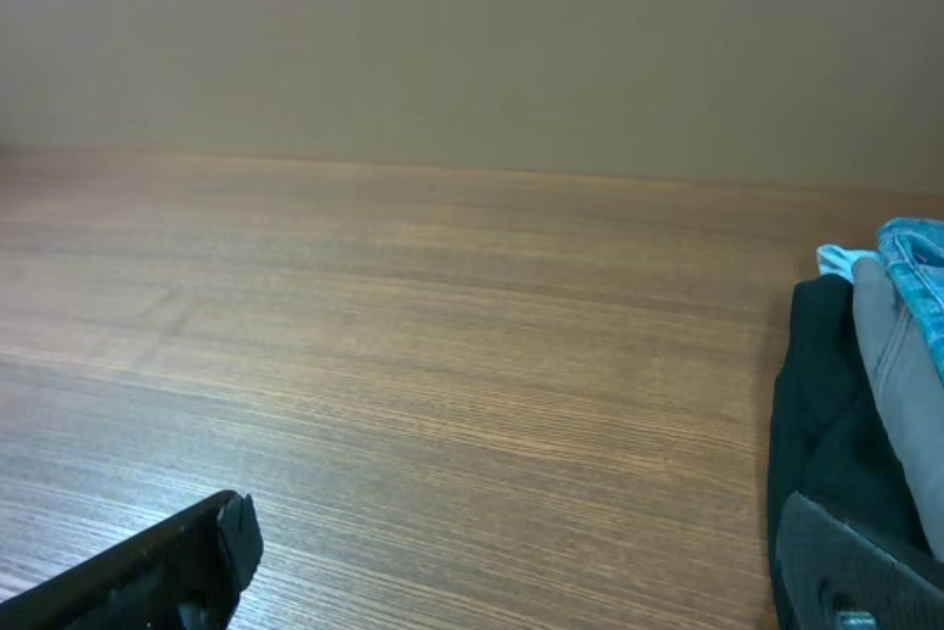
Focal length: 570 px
(1) Which direction of camera yaw, left or right, would bring the black garment seen at column 832, row 462 closer to the middle of the image? Return JSON.
Solution: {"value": "right"}
(2) To set a sponge in the same half of the image as the part of the black garment seen at column 832, row 462, should the robot put it in the right or left half? Return JSON.
Solution: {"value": "right"}
